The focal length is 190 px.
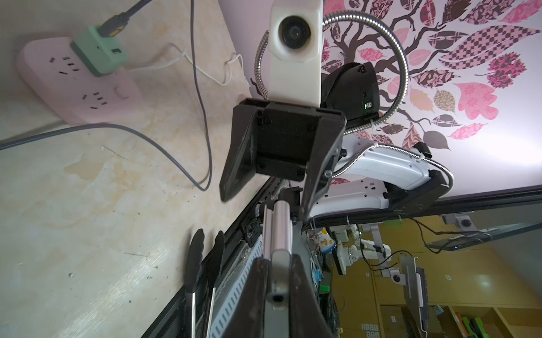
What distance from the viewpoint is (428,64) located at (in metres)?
0.585

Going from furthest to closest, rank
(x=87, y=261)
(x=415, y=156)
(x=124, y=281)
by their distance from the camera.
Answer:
(x=415, y=156) → (x=124, y=281) → (x=87, y=261)

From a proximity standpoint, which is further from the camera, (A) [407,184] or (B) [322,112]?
(A) [407,184]

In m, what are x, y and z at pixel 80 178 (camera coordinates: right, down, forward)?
(-0.236, 0.019, 0.231)

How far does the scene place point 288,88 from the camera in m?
0.164

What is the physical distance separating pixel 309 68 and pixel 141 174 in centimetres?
29.1

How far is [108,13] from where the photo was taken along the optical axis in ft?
1.006

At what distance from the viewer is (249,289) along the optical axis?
71 millimetres

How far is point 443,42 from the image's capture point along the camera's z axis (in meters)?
0.559

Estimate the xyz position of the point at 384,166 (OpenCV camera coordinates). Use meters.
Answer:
(0.188, 0.007, 0.320)

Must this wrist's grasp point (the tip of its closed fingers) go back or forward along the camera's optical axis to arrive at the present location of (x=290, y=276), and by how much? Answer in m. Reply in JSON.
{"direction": "back", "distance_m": 0.017}

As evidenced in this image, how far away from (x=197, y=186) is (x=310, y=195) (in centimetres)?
32.6

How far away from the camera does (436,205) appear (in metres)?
0.671

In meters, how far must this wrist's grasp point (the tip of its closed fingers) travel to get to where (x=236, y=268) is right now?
0.386

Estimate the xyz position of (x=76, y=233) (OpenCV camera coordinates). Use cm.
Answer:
(-22.6, 7.7, 21.7)

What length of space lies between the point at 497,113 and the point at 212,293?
0.891 m

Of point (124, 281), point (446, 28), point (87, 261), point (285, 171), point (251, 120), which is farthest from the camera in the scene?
point (446, 28)

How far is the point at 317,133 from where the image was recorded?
5.71 inches

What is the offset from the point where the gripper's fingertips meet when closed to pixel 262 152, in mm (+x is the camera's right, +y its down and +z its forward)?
(-11, -60, 93)

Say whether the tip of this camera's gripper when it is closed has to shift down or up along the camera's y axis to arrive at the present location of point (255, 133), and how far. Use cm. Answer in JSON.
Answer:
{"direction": "up", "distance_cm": 7.5}

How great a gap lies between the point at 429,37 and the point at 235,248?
0.788 m

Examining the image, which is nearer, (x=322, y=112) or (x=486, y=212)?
(x=322, y=112)

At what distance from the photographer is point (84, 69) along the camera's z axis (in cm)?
23.5

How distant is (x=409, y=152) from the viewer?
0.344 metres

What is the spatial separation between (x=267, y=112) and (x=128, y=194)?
0.807 feet

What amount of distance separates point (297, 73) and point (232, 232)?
15.60 inches

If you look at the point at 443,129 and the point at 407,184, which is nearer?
the point at 407,184
